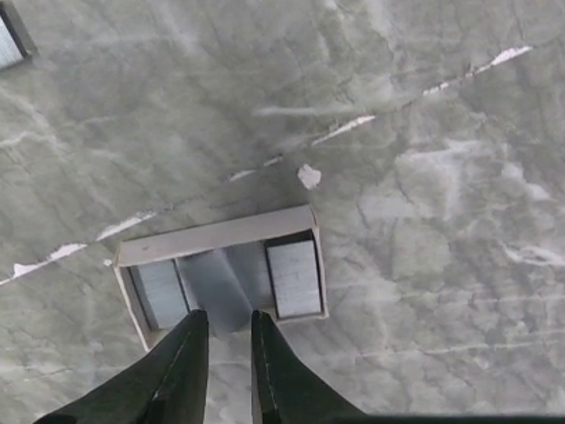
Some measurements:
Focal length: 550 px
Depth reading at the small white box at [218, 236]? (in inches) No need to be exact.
Its depth is about 6in.
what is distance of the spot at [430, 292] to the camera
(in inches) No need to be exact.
Depth: 7in.
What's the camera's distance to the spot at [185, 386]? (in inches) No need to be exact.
Its depth is about 4in.
